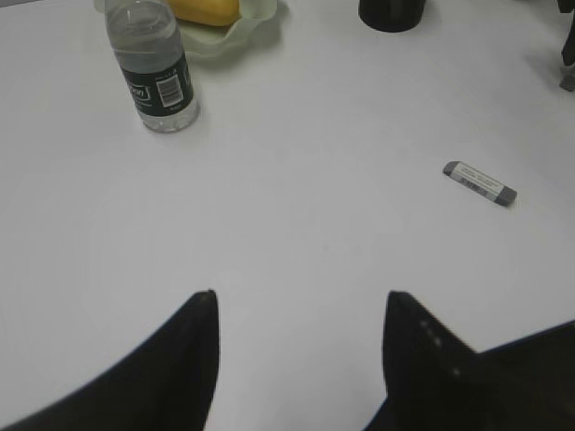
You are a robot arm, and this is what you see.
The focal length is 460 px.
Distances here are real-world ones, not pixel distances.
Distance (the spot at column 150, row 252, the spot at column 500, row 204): 30.9cm
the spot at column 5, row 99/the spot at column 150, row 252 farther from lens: The spot at column 5, row 99
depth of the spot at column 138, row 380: 7.9cm
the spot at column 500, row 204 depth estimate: 41.1cm
